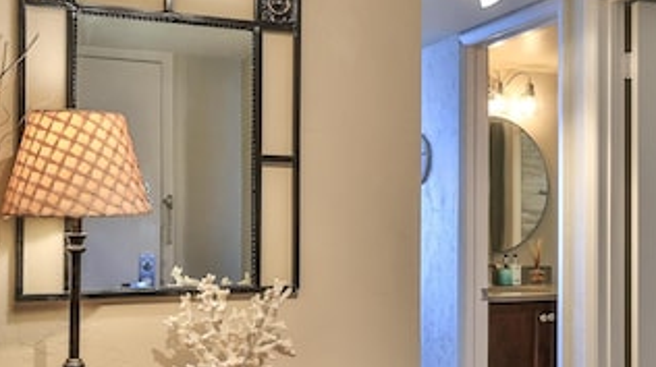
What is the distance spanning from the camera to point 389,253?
231cm

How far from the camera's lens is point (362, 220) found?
2.29 metres

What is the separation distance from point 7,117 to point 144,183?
32cm

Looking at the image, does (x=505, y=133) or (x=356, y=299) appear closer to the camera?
(x=356, y=299)

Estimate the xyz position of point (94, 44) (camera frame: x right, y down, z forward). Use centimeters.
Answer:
(-53, -31, 210)

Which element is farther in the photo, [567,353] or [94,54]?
[567,353]

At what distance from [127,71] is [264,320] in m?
0.66

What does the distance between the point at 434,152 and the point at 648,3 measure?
144 centimetres

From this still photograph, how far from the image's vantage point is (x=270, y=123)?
223 cm

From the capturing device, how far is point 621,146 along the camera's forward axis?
125 inches

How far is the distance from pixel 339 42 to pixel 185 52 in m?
0.39

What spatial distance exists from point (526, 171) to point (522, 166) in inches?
1.4

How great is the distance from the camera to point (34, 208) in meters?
1.84

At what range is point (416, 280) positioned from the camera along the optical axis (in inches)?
92.0

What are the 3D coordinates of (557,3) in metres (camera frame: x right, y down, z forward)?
(0.89, -0.70, 3.41)

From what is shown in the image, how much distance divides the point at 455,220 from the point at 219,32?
2.19m

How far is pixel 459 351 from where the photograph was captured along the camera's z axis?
411 centimetres

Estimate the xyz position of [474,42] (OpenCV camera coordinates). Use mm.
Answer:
(677, -651, 4064)

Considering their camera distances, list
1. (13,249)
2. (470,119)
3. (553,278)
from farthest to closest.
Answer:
(553,278) > (470,119) > (13,249)

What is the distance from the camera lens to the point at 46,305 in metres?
2.05

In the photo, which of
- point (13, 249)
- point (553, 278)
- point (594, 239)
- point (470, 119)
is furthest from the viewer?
point (553, 278)

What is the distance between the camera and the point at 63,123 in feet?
6.09

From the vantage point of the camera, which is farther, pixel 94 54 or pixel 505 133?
pixel 505 133
